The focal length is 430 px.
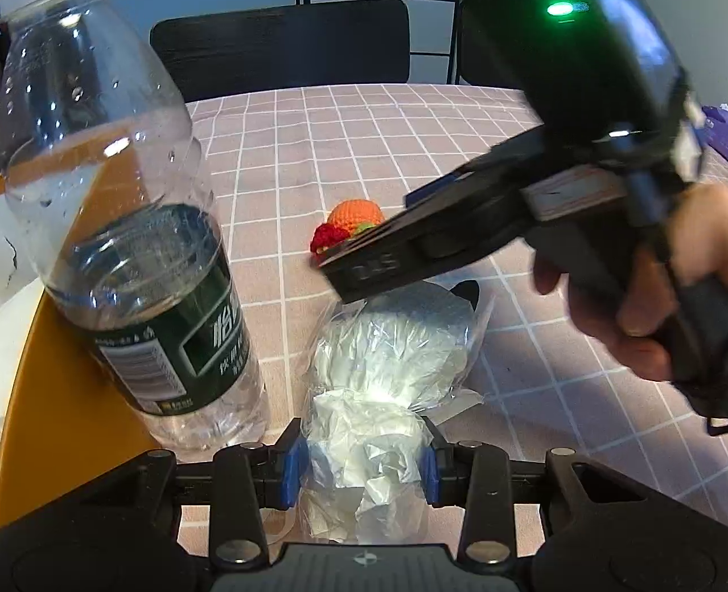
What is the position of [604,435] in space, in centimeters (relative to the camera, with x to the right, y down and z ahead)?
(13.7, 7.7, 20.6)

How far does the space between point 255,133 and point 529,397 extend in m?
0.39

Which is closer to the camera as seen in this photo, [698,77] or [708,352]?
[708,352]

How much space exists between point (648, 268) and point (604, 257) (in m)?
0.02

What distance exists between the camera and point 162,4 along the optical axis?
4.309ft

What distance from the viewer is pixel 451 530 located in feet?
0.58

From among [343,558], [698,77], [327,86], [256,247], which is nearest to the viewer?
[343,558]

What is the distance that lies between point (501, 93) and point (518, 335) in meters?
0.48

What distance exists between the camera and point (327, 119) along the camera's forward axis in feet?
1.54

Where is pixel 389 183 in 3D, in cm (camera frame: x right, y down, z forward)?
(2.2, -10.0, 37.0)

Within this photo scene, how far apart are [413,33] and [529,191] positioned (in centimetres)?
197.9

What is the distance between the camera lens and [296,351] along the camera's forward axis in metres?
0.24

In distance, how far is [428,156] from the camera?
1.345 feet

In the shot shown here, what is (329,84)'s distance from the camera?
590mm

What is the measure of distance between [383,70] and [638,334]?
589mm

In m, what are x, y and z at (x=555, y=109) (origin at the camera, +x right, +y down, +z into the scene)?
(0.053, -0.053, 0.103)

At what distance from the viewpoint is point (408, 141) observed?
17.04 inches

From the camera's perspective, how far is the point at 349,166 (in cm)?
39.2

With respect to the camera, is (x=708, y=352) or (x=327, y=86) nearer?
(x=708, y=352)

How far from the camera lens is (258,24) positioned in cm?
53.2

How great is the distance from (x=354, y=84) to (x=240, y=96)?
162 millimetres

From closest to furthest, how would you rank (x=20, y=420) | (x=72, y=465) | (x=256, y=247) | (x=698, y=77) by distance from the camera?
(x=20, y=420)
(x=72, y=465)
(x=256, y=247)
(x=698, y=77)

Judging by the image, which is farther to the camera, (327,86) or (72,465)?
(327,86)
